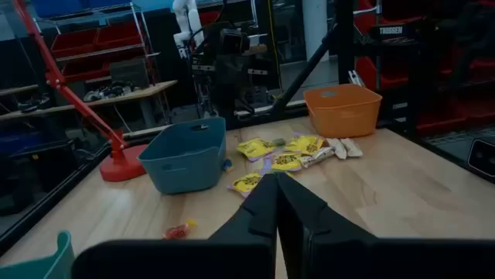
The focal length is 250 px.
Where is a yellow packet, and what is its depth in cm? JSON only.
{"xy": [306, 143], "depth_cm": 53.1}
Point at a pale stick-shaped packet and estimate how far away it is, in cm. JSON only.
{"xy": [354, 152], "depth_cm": 47.1}
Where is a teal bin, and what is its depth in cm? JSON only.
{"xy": [181, 158], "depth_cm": 41.4}
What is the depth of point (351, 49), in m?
0.675
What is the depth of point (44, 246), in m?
0.383
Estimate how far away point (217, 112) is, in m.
0.735
